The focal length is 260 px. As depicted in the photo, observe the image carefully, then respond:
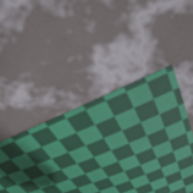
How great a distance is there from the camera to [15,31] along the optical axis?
8.5 cm

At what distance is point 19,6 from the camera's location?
8.1cm

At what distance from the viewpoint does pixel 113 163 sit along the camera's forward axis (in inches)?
4.98

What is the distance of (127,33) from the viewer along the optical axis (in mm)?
91

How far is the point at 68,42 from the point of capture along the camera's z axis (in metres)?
0.090

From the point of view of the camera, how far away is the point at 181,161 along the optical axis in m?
0.132
